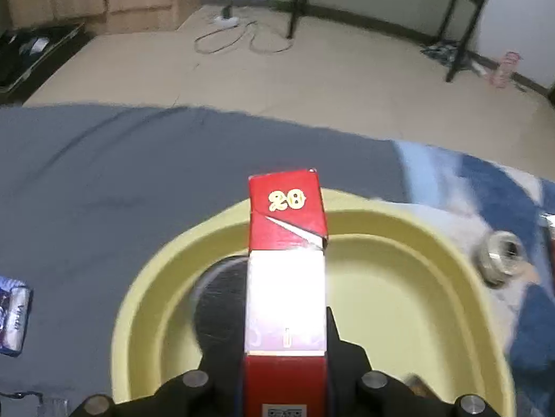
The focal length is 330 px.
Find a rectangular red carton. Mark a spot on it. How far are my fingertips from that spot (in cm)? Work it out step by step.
Where the fingertips would meet: pixel (279, 327), depth ≈ 13.1 cm
Rectangular red carton: pixel (286, 305), depth ≈ 9.3 cm
Forward = object depth - fingertip depth = 9.3 - 13.1 = -3.8 cm
Right of the fingertips ≈ 0.2 cm
Down from the fingertips ≈ -1.6 cm
Straight-line distance = √(forward² + right² + down²) = √((-3.8)² + 0.2² + (-1.6)²) = 4.1 cm
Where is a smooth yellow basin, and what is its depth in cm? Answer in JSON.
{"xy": [418, 311], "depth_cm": 21.3}
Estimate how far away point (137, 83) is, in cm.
99.7
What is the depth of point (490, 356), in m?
0.18
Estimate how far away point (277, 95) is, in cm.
101.7
